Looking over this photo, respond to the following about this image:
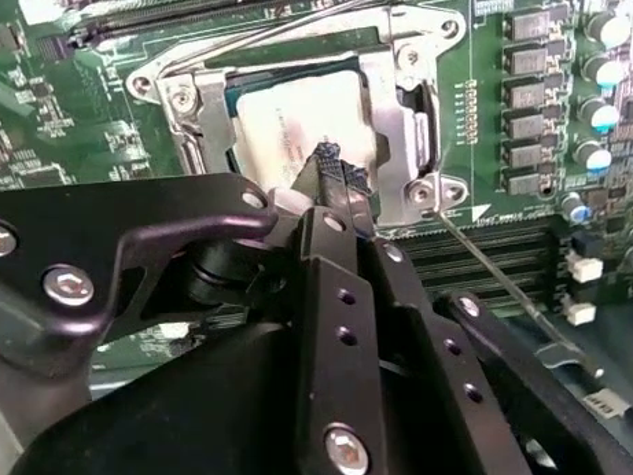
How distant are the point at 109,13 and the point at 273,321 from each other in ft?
0.362

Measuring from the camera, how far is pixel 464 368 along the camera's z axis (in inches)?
3.55

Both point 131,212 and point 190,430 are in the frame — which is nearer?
point 190,430

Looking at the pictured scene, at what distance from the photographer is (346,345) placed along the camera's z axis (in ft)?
0.276

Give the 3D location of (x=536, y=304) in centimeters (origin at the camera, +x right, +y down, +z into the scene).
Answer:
(8.4, 2.5, 21.4)

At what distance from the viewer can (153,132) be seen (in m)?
0.174

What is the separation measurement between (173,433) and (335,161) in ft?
0.344

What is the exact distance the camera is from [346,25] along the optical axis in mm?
157

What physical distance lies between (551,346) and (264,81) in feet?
0.474

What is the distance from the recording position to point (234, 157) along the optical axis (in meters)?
0.174

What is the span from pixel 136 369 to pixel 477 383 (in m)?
0.181

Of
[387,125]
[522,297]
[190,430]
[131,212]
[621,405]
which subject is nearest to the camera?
[190,430]

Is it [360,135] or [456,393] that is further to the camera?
[360,135]

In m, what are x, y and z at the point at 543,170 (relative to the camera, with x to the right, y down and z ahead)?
(0.076, -0.023, 0.187)

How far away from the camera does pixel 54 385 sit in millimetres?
69

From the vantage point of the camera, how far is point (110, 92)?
0.166 metres

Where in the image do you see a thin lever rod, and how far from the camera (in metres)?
(519, 297), 0.211 metres

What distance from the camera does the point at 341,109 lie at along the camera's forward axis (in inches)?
6.42
